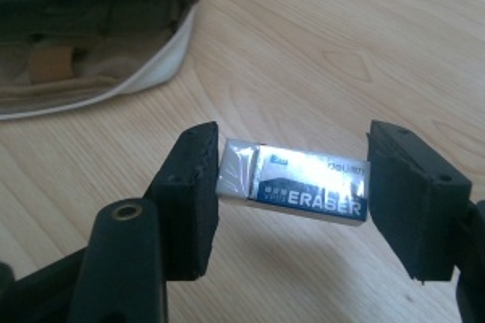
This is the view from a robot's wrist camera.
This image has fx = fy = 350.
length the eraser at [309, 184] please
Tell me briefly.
Looks like 1.4 in.
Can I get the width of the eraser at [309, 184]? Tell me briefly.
Something like 0.6 in.
